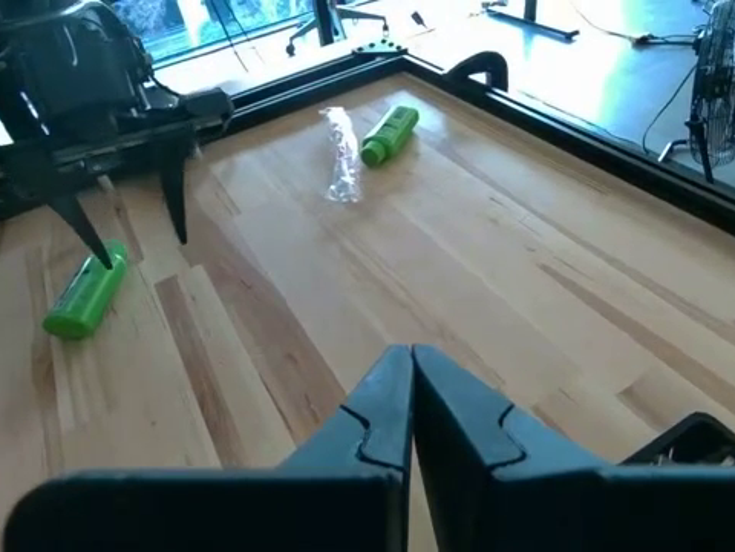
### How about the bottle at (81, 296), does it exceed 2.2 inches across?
nope

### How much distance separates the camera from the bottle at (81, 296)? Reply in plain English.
Looks like 15.5 inches.

